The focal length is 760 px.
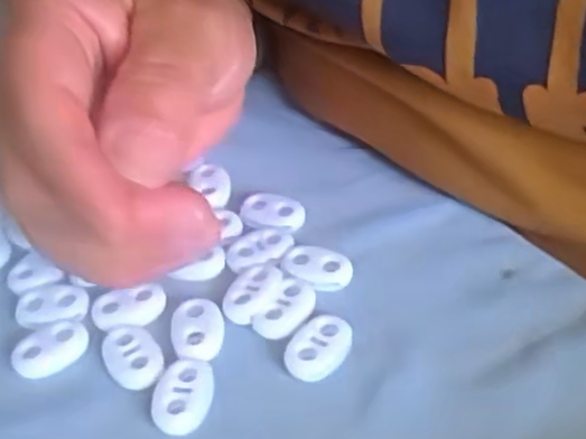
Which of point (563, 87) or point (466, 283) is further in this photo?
point (466, 283)

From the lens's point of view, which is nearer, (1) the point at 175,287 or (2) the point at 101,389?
(2) the point at 101,389

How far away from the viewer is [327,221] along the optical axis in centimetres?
25.9

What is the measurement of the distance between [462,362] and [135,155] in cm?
10.5

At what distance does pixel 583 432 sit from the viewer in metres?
0.190

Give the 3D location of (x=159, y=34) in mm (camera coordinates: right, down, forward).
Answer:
(-35, -49, 201)

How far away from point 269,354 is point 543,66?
0.107 meters

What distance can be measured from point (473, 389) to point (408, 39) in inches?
3.84

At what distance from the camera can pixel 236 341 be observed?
22.1cm

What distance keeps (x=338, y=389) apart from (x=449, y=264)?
5.8 cm

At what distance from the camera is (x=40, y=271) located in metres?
0.244

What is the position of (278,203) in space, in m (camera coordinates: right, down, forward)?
(-0.005, -0.005, 0.257)

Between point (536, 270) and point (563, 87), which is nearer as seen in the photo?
point (563, 87)

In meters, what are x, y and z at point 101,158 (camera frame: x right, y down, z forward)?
(-0.043, -0.014, 0.174)

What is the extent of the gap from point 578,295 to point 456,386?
0.051 metres

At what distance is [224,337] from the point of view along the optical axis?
0.221 metres

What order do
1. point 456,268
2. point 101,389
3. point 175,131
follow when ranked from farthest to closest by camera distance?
1. point 456,268
2. point 101,389
3. point 175,131

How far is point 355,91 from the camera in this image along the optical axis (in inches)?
10.25

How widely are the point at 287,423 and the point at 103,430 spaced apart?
50 mm

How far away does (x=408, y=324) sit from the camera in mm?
221

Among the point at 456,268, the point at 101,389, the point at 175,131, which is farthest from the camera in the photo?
the point at 456,268

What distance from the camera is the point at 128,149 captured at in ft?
0.600

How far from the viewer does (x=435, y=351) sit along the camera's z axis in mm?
214
